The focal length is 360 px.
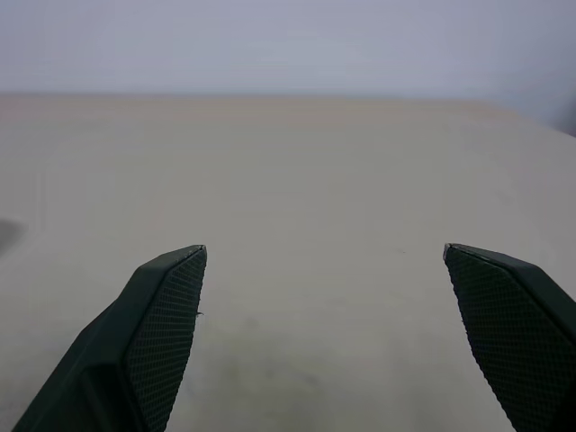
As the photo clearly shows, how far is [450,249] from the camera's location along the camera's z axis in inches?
3.95

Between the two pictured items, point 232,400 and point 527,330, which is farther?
point 232,400

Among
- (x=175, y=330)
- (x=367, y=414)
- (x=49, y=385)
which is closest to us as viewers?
(x=49, y=385)

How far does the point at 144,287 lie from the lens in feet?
0.237

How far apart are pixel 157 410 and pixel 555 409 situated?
0.073 metres

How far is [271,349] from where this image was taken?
16.7cm

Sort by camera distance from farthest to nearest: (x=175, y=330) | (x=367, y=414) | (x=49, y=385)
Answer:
(x=367, y=414) > (x=175, y=330) > (x=49, y=385)

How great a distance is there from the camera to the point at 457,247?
0.098m

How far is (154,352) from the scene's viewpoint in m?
0.068

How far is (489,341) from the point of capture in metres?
0.083

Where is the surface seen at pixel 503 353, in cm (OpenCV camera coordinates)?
(4.8, 3.0, 7.8)

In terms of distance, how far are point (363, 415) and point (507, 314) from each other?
0.083 metres

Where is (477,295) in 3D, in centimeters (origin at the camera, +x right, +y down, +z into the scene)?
(4.8, 2.0, 8.8)

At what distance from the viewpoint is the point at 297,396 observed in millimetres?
149

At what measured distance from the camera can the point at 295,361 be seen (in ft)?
0.536

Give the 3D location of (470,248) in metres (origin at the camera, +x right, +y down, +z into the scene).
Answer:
(0.049, 0.009, 0.095)

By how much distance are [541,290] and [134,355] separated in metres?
0.078

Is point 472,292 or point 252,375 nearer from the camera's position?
point 472,292

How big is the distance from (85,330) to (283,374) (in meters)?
0.112

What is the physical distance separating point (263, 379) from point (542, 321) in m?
0.118

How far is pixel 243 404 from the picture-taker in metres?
0.145

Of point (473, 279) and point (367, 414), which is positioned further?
point (367, 414)
